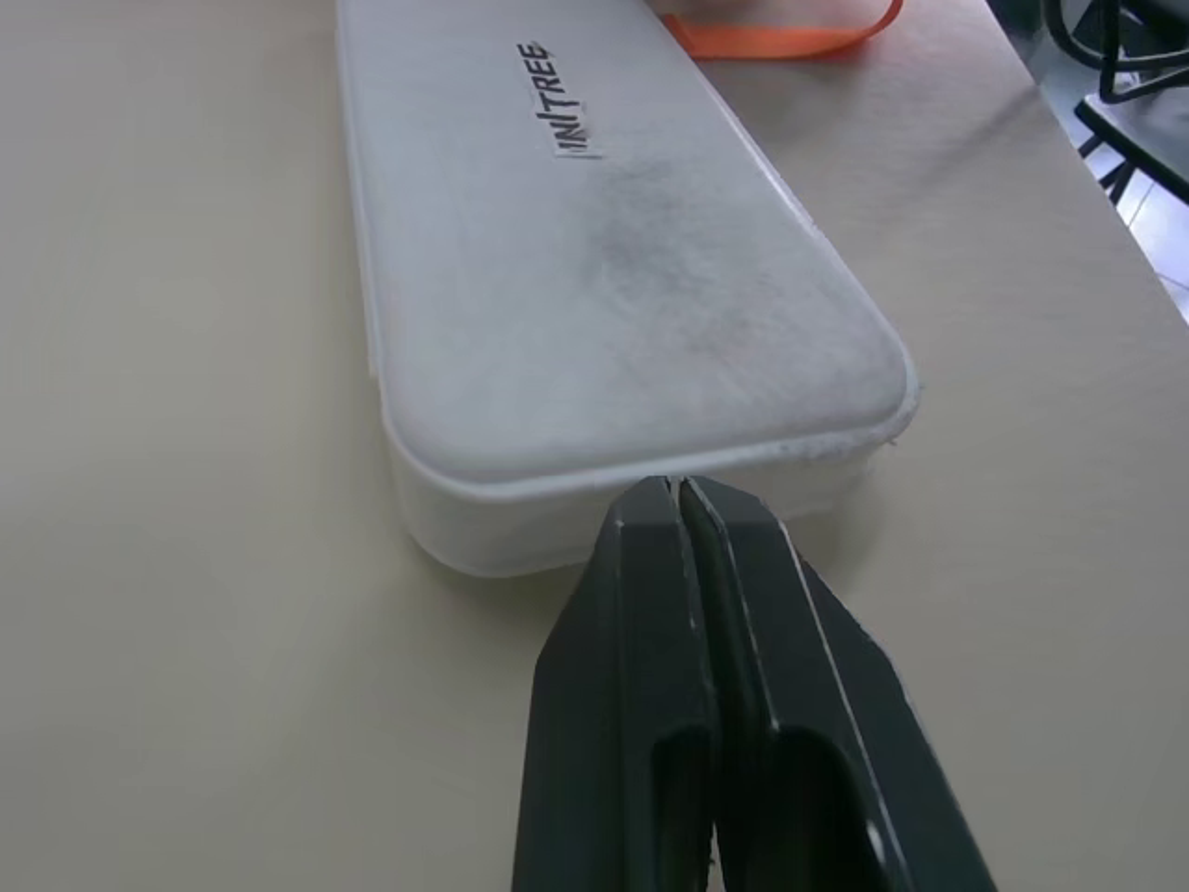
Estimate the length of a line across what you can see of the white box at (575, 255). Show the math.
Physical size: about 8.5 cm
Opposite edges: (364, 301), (800, 207)
Apparent size = sqrt((800 - 364)^2 + (301 - 207)^2) = 446 px
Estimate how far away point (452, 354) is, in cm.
11.1
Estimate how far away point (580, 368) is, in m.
0.111
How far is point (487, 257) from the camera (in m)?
0.126
